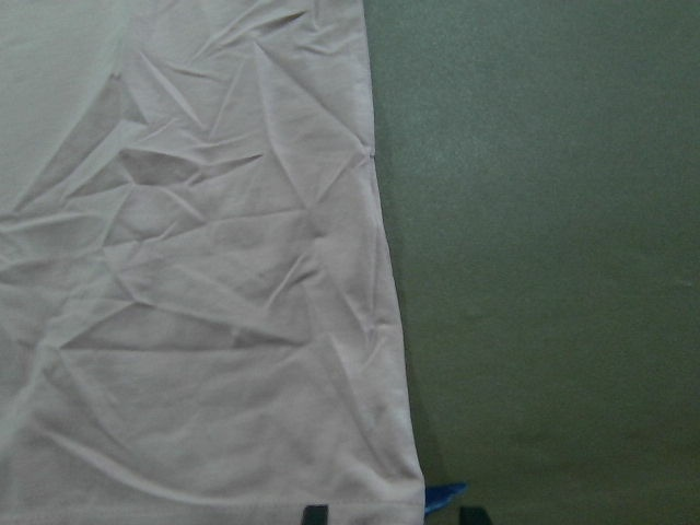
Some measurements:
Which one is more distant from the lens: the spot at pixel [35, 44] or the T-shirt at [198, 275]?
the spot at pixel [35, 44]
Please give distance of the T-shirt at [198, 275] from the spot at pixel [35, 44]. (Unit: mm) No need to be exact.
about 155 mm
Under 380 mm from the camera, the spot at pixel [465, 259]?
yep
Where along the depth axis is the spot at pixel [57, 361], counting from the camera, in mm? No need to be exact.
about 194 mm
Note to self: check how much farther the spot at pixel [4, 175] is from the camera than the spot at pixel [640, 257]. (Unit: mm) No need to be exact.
about 44 mm
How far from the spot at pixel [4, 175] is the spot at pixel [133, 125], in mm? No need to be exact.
about 62 mm
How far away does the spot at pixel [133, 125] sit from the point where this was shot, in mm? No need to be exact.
about 224 mm
